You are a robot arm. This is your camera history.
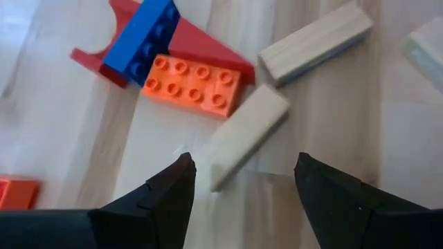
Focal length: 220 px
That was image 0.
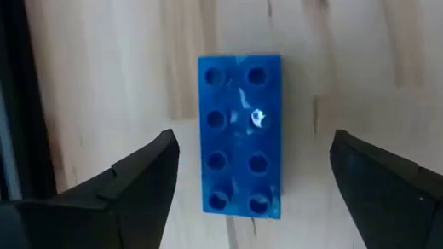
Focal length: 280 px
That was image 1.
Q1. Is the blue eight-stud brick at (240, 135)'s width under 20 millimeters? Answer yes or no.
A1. No.

